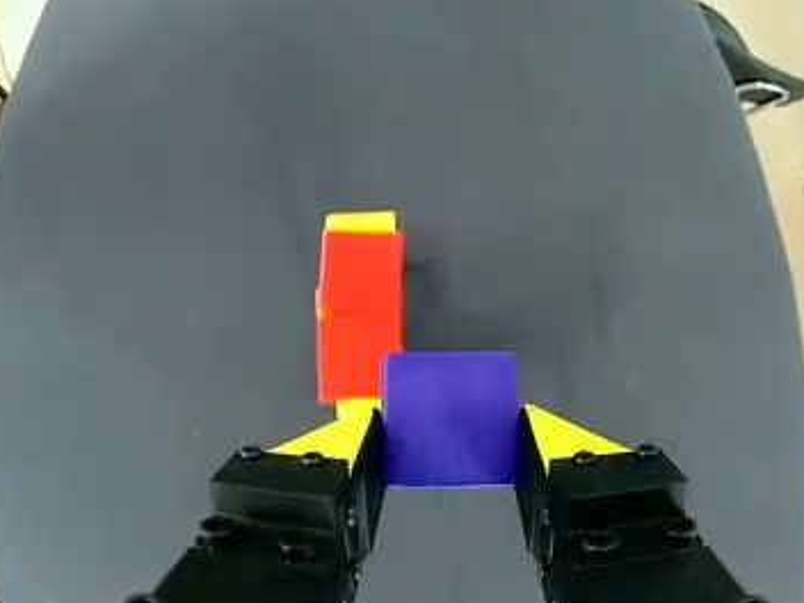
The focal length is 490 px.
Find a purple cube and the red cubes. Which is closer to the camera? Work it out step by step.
Purple cube: at (453, 419), depth ≈ 11.8 cm
Red cubes: at (359, 311), depth ≈ 16.0 cm
Compare the depths: 11.8 < 16.0
Answer: purple cube
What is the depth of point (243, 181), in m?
0.29
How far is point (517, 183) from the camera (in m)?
0.32
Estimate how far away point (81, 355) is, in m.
0.24
